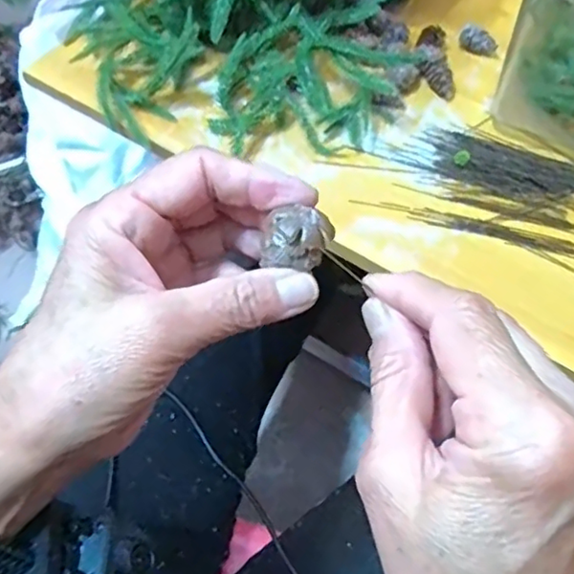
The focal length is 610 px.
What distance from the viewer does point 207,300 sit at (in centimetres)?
20.0

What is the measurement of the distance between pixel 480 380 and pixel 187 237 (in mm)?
131

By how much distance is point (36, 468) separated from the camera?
19.8cm

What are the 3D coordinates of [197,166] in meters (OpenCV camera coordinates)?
(-0.032, -0.043, 0.215)

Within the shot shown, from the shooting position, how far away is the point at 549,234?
47.8cm

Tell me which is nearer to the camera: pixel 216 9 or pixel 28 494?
pixel 28 494

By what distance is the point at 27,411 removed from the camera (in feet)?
0.621

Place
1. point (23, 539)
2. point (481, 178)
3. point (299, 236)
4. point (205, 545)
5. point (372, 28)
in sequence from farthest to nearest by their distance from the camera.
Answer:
point (372, 28) > point (481, 178) > point (205, 545) > point (23, 539) > point (299, 236)

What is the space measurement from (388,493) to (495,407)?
1.61 inches

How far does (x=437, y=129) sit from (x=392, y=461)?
1.356 feet

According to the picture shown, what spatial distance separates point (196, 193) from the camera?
0.218 m

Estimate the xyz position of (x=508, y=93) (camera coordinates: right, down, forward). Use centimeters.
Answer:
(19.9, -17.4, 54.4)

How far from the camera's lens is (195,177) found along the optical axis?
0.215 m

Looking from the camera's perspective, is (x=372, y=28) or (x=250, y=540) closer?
(x=250, y=540)

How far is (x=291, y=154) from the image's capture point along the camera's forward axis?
0.493 meters

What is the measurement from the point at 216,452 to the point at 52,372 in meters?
0.324

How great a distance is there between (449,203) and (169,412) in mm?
276

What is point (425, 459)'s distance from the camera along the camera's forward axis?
6.95 inches

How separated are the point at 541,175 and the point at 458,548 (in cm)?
41.6

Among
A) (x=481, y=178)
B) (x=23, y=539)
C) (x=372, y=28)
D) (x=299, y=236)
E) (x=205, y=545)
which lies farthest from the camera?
(x=372, y=28)

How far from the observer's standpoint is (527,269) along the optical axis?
0.456 m

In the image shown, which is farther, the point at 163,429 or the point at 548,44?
the point at 548,44

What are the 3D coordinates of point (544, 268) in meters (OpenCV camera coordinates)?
(0.195, -0.014, 0.457)
